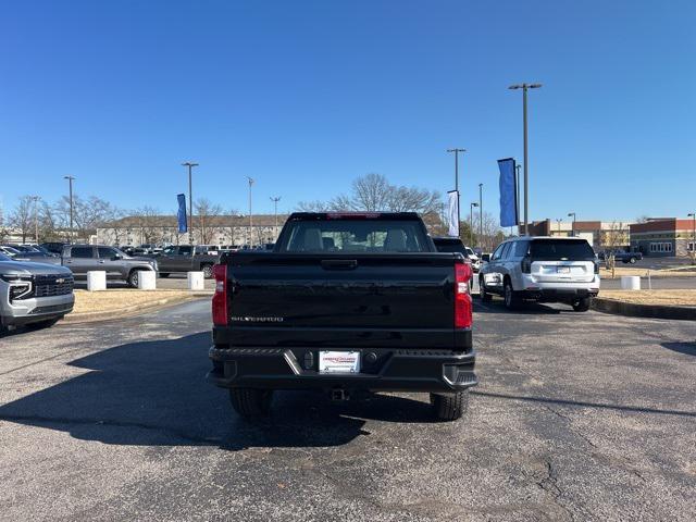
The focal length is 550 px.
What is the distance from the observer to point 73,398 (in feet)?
18.9

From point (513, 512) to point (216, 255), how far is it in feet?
85.2

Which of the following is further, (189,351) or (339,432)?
(189,351)

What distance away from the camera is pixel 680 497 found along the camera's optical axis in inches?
136

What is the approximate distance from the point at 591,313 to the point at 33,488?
12237mm

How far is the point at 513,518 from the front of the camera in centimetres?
321

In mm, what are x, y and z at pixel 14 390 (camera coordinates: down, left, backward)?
(1437, 3686, -6066)

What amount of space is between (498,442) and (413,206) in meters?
53.0

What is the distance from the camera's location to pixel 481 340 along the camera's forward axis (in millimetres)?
9164

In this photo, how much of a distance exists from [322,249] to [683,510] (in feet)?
12.1

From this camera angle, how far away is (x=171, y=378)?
6598 millimetres

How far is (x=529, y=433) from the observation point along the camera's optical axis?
15.3ft

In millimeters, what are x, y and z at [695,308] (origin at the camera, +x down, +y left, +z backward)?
(1018, -7477, -11805)

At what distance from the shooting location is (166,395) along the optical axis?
588cm

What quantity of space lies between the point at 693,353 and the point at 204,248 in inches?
960

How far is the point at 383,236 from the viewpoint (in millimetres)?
5637

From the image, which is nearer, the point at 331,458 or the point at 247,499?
the point at 247,499

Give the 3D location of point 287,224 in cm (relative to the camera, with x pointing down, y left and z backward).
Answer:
(-38, 63, -577)

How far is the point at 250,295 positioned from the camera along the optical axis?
4074 mm

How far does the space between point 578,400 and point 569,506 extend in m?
2.50

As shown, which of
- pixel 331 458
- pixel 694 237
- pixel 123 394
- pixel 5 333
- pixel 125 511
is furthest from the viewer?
pixel 694 237

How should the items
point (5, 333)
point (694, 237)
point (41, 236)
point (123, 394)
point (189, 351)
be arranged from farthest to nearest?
point (694, 237) → point (41, 236) → point (5, 333) → point (189, 351) → point (123, 394)

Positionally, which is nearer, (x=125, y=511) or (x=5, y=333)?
(x=125, y=511)
